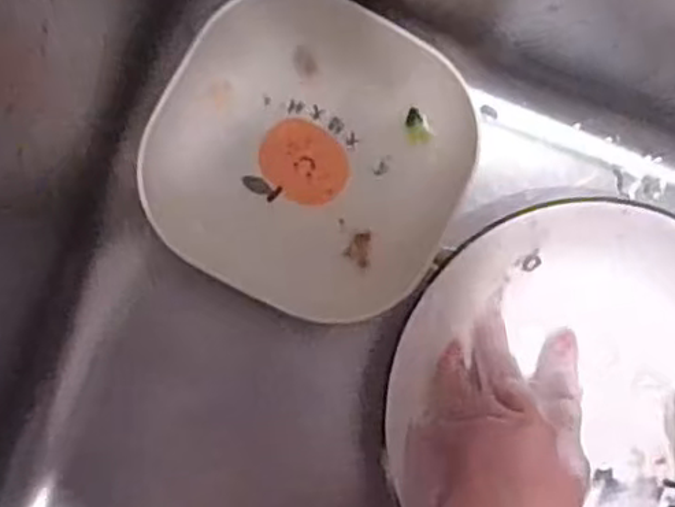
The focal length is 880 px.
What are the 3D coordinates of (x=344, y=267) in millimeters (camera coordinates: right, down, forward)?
(3, 7, 425)

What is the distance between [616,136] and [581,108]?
2.3 centimetres

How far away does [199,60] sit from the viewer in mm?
424

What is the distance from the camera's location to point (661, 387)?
42.9 cm

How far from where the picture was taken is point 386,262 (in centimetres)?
42.7

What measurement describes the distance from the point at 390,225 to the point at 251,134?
80 millimetres

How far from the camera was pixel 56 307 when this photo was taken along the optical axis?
0.401m

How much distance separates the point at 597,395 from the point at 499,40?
18.5cm

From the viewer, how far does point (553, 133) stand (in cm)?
44.2

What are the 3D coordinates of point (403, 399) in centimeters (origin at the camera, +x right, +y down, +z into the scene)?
(3.0, 6.6, 39.7)

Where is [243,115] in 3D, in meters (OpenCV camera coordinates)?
(-0.045, -0.066, 0.429)

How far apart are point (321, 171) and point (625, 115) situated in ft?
0.510

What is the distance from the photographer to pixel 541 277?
1.411 feet

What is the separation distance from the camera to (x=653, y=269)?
43.2 centimetres

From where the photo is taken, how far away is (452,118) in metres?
0.432

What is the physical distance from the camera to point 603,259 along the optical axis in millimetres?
431

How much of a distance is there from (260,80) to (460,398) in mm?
179

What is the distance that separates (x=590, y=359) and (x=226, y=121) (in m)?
0.213
